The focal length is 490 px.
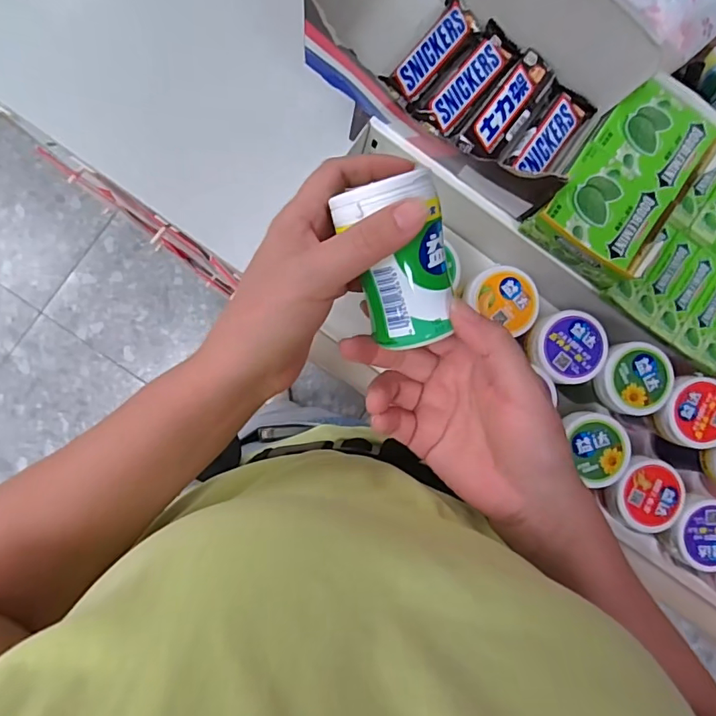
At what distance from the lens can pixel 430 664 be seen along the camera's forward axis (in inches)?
6.58

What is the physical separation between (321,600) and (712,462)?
14.22 inches

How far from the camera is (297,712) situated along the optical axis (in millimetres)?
138

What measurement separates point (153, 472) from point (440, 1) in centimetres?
39.2

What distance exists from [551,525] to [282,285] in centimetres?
18.6

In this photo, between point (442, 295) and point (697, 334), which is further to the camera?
point (697, 334)

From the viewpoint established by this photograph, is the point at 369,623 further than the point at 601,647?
No

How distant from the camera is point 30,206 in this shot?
1.21 metres

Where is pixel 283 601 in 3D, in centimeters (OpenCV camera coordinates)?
(-2.5, 8.0, 16.4)

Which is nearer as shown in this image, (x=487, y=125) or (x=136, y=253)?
(x=487, y=125)

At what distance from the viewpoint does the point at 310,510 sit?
0.22 meters

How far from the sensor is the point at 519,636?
187 millimetres

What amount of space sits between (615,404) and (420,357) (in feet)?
0.58

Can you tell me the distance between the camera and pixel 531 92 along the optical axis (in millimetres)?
364

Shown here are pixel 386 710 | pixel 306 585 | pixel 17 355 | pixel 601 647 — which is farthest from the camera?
pixel 17 355

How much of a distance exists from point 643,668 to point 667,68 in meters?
0.37

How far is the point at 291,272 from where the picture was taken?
225mm

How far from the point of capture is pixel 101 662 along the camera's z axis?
139 millimetres

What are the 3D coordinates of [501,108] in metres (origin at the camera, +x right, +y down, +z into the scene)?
(0.105, -0.184, 0.362)

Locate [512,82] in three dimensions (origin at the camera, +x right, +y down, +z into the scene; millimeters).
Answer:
(114, -204, 363)

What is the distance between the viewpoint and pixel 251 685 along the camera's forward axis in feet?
0.46

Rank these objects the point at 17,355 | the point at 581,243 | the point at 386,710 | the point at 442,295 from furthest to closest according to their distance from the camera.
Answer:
the point at 17,355 → the point at 581,243 → the point at 442,295 → the point at 386,710
